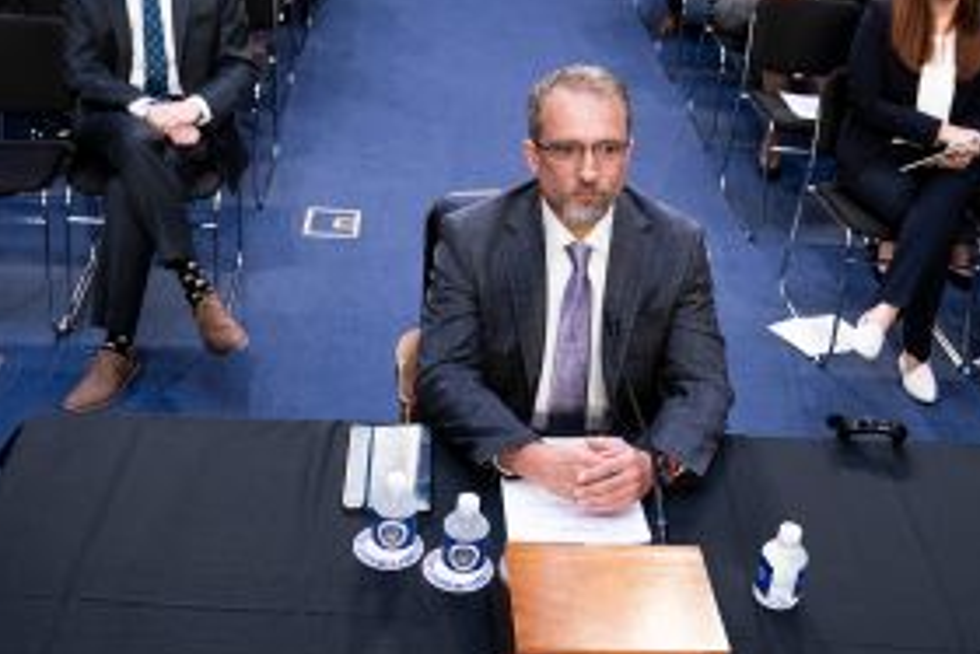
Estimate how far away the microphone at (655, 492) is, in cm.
240.6
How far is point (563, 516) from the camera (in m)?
2.35
